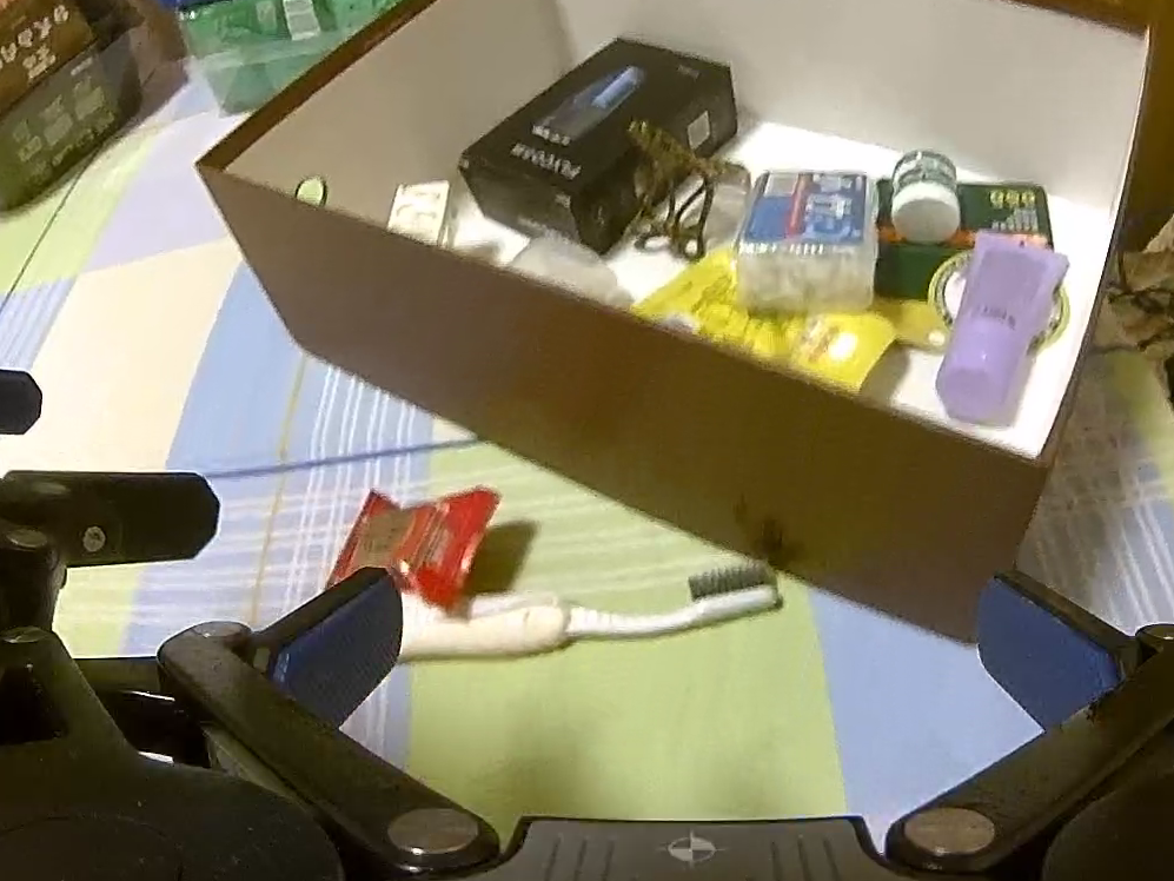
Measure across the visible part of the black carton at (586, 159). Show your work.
Real size ≈ 13.4 cm
Edges: (508, 224), (708, 61)
Size in the image = √((708 - 508)² + (224 - 61)²) = 258 px
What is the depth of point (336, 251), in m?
0.300
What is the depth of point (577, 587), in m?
0.315
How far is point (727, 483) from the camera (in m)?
0.276
